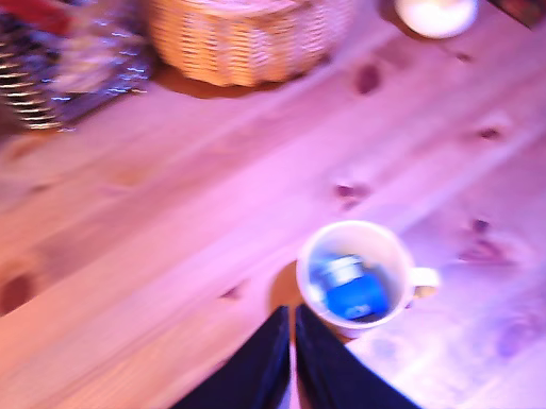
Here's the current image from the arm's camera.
need distance the pale knotty plank tabletop at (141, 265) to the woven wicker basket at (246, 29)
Answer in m. 0.228
Check the photo: how much farther is the pale knotty plank tabletop at (141, 265) than the glossy white-rimmed mug at (356, 283)? Answer in m. 0.061
Is the woven wicker basket at (246, 29) set back farther from the camera than the surface at (277, 350)? Return a boolean. true
